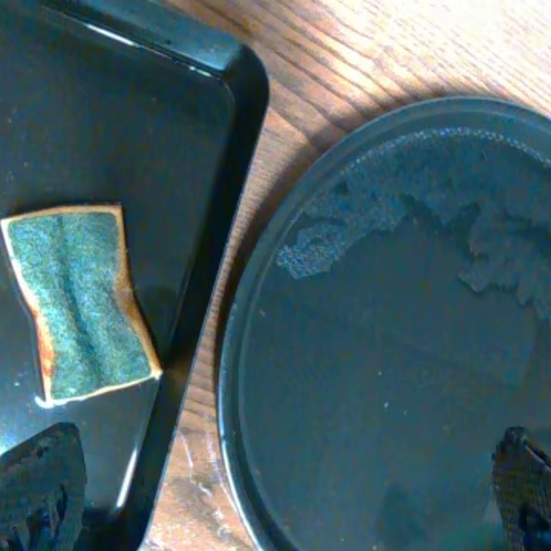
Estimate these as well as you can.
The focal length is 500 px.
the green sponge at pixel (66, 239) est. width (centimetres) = 5
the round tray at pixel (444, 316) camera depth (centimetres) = 34
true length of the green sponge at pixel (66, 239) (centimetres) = 9
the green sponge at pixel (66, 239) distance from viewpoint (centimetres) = 24
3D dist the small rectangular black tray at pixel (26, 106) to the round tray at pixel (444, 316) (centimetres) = 28
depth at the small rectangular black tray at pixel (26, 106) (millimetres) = 246
